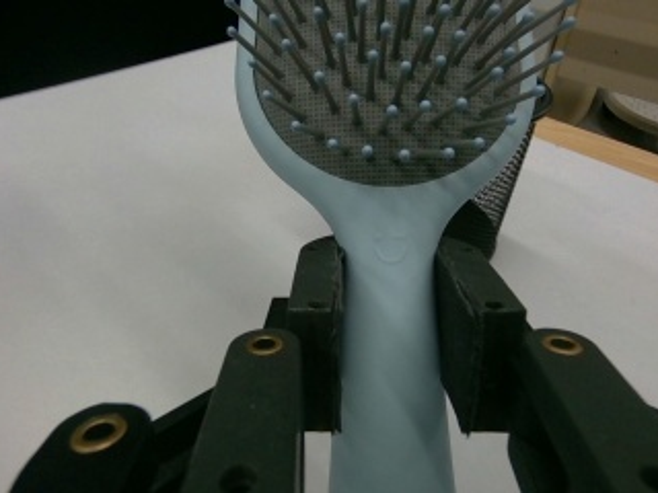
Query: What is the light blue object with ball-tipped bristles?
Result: It is a paddle hairbrush.
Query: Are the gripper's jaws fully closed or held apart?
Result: Held apart
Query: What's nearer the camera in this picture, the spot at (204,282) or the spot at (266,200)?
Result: the spot at (204,282)
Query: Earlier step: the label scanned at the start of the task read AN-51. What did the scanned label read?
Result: The scanned label read AN-51.
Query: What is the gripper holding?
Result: A light blue hairbrush
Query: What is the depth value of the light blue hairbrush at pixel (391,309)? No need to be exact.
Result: 0.09 m
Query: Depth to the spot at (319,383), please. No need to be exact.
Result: 0.08 m
